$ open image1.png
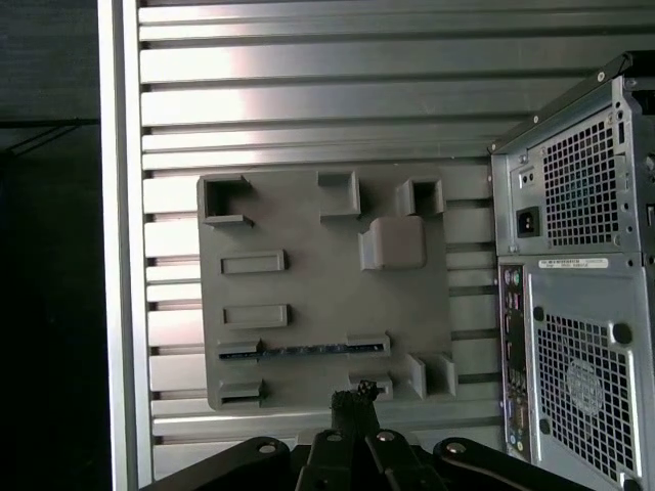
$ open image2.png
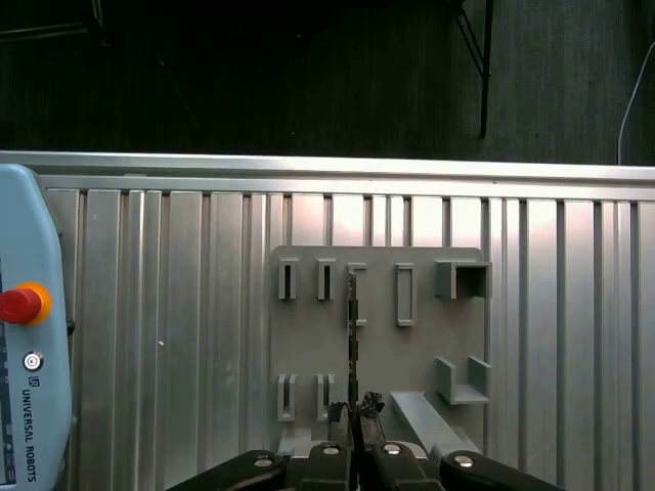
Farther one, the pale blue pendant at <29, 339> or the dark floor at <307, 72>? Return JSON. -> {"value": "dark floor"}
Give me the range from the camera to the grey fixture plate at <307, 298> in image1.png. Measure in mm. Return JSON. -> {"value_mm": 357}
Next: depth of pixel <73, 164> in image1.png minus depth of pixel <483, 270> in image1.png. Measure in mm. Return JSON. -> {"value_mm": 800}
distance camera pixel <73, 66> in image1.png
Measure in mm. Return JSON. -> {"value_mm": 1182}
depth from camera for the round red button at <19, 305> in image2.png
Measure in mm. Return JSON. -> {"value_mm": 327}
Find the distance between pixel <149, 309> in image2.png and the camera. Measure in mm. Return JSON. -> {"value_mm": 388}
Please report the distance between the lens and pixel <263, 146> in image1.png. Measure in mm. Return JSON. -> {"value_mm": 369}
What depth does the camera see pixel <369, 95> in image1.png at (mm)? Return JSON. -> {"value_mm": 371}
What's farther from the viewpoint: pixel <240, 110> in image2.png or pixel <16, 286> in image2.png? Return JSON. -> {"value": "pixel <240, 110> in image2.png"}
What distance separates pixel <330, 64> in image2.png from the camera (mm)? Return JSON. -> {"value_mm": 1236}
